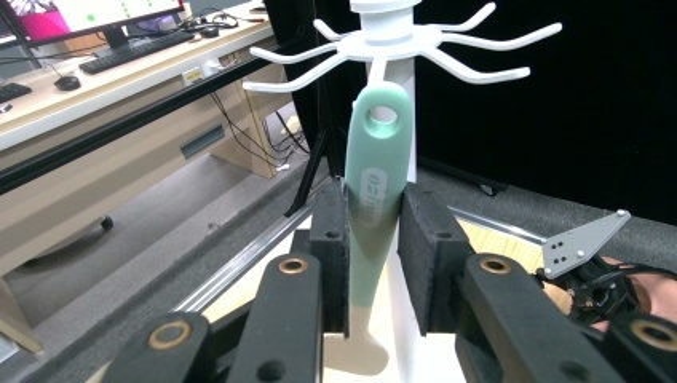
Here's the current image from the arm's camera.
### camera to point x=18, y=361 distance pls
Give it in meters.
It's 1.197 m away.

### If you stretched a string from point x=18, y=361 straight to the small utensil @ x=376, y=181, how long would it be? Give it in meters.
Close to 1.674 m.

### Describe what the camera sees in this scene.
A dark gripper is around a pale green and cream utensil with a hole in its handle, in front of a white stand with several curved hooks. On the left is a long desk with a monitor, a keyboard and a mouse, with cables hanging below it. Black material covers the background, and some metal and black hardware is at the right.

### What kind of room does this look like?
An office or lab

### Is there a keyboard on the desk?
Yes, a black one.

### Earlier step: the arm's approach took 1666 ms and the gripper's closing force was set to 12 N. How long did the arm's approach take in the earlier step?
The arm's approach took 1666 ms.

